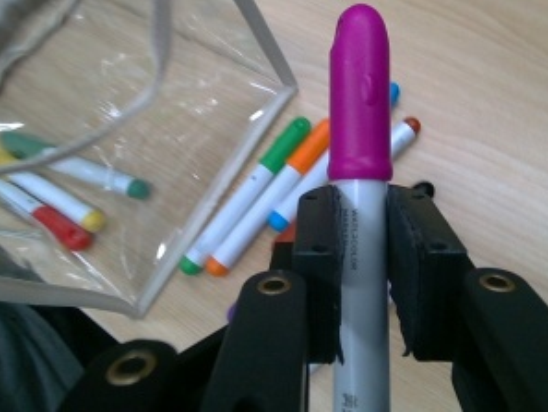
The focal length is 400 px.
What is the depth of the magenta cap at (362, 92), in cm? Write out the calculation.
Physical span ≈ 1.7 cm
Edges: (331, 92), (388, 92)
Span in the image = 388 - 331 = 57 px
Depth = focal length · physical span / span in the image = 400 · 1.7 / 57 = 11.9 cm
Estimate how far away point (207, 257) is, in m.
0.27
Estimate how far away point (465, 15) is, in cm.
32.2
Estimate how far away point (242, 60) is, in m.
0.33
